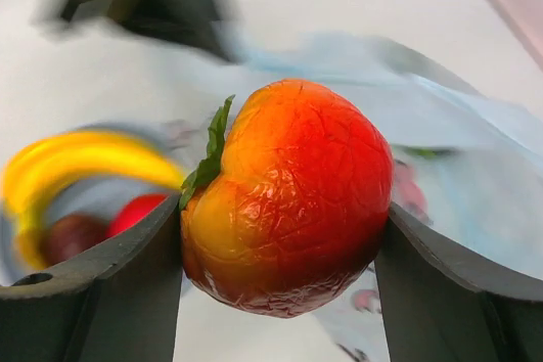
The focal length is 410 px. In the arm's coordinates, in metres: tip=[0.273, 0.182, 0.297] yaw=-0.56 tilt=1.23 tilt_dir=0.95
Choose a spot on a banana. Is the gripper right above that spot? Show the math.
Banana: at (57, 161)
Going straight down, the gripper lands at: (281, 198)
Gap right in the picture ≈ -0.164 m
Gap up in the picture ≈ 0.075 m
Picture right, in the arm's axes = (cos(yaw), sin(yaw)) = (cos(-0.56), sin(-0.56)) = (0.847, -0.531)
Picture up, in the arm's axes = (-sin(yaw), cos(yaw)) = (0.531, 0.847)
Move = gap right × picture right + gap up × picture up = -0.164 × (0.847, -0.531) + 0.075 × (0.531, 0.847) = (-0.099, 0.151) m
Goal = tip + move = (0.273, 0.182) + (-0.099, 0.151) = (0.174, 0.333) m
Length of the move = √((-0.099)² + 0.151²) = 0.181 m
Lined up (within 0.02 m)? 0.181 ≥ 0.02, so no
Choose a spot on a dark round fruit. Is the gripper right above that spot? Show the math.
Dark round fruit: at (73, 234)
Going straight down, the gripper lands at: (281, 198)
Gap right in the picture ≈ -0.150 m
Gap up in the picture ≈ 0.016 m (as if seen from straight overhead; perspective puts the point's pixel below the landing spot)
Picture right, in the arm's axes = (cos(yaw), sin(yaw)) = (cos(-0.56), sin(-0.56)) = (0.847, -0.531)
Picture up, in the arm's axes = (-sin(yaw), cos(yaw)) = (0.531, 0.847)
Move = gap right × picture right + gap up × picture up = -0.150 × (0.847, -0.531) + 0.016 × (0.531, 0.847) = (-0.119, 0.093) m
Goal = tip + move = (0.273, 0.182) + (-0.119, 0.093) = (0.154, 0.275) m
Length of the move = √((-0.119)² + 0.093²) = 0.151 m
Lined up (within 0.02 m)? 0.151 ≥ 0.02, so no
